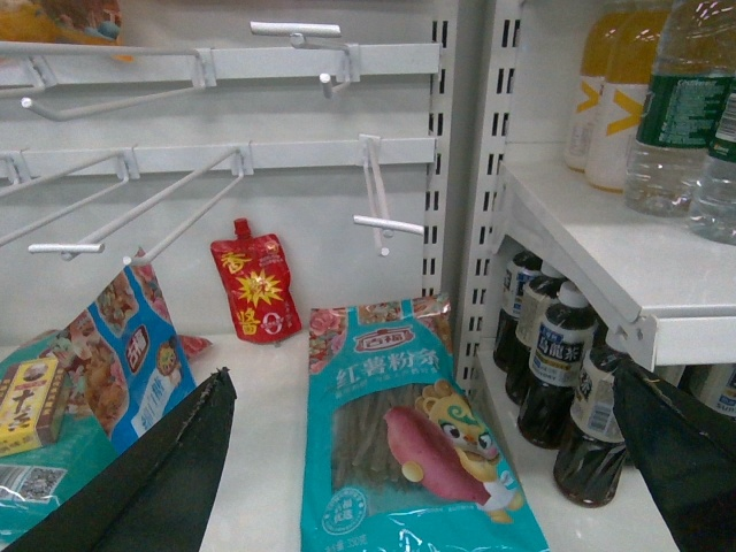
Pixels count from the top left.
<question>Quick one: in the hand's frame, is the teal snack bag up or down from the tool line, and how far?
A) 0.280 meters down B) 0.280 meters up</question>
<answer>A</answer>
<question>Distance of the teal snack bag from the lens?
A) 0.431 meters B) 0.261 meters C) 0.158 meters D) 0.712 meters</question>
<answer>A</answer>
